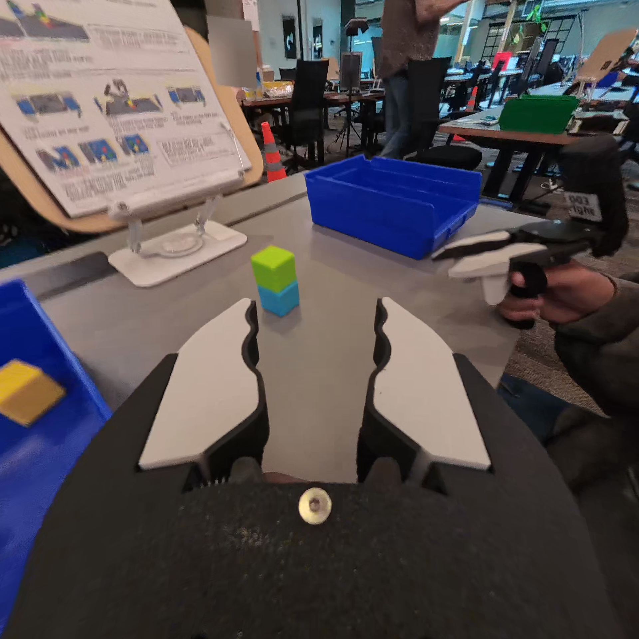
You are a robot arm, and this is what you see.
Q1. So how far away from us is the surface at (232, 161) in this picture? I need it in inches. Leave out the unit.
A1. 18.0

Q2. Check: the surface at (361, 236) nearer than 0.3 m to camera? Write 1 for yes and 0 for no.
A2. 0

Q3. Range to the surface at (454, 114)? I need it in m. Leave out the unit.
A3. 2.055

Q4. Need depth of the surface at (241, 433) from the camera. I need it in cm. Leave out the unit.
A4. 6.7

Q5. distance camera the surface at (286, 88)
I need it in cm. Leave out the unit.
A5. 265.1

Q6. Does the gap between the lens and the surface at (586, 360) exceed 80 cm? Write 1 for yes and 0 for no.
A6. 0

